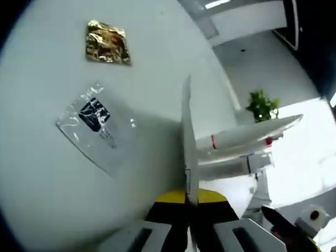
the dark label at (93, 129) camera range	9.4 cm
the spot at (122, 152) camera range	10.9 cm
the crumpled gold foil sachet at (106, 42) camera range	12.0 cm
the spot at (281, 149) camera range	156.9 cm
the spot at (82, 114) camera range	8.8 cm
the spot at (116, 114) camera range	11.6 cm
